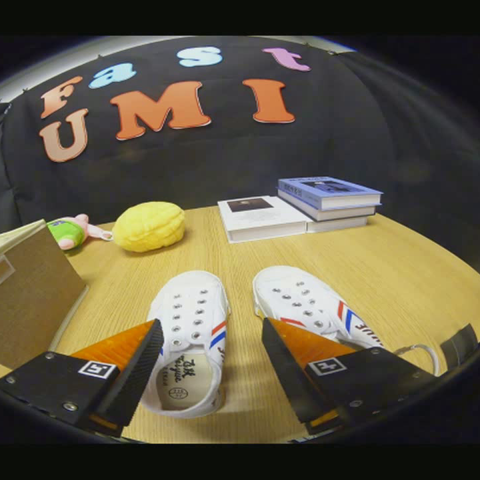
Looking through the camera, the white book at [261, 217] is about 44.8 cm away.
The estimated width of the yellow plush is 14.6 cm.
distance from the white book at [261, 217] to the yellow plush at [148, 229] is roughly 23.0 cm
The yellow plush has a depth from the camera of 39.0 cm.
